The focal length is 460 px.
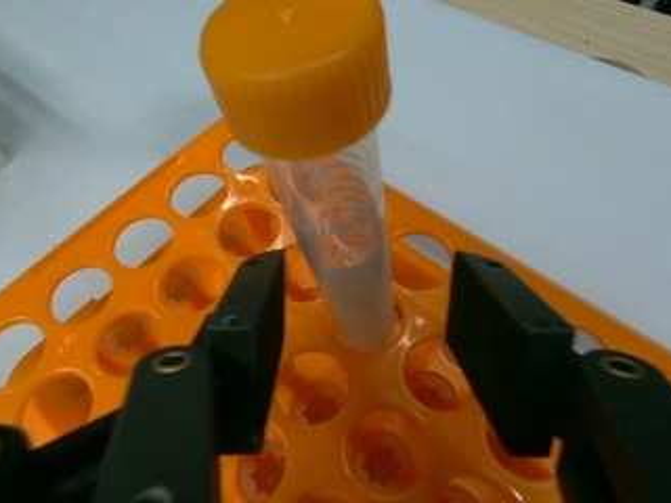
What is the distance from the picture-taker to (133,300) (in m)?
0.12

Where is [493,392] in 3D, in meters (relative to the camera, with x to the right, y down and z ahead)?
(0.025, 0.023, 0.074)

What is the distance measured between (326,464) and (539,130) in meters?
0.18

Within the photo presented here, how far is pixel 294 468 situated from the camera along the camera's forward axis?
3.94 inches

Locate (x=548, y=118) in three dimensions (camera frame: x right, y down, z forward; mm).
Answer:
(101, -63, 218)

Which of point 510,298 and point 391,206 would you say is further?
point 391,206

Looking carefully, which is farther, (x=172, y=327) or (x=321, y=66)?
(x=172, y=327)

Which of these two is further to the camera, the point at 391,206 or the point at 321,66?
the point at 391,206

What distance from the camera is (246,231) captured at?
137 millimetres

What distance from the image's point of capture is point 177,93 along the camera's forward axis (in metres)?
0.24

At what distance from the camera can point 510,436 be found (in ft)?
0.23

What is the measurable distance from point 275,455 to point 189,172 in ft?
0.30

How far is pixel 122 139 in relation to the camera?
223 millimetres

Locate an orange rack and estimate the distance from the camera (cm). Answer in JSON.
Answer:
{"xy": [89, 315], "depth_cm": 12.3}

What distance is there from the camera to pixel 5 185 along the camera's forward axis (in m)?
0.21

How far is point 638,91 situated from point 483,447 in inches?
8.20

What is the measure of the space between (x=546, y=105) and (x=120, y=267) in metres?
0.20

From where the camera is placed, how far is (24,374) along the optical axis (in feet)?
0.38
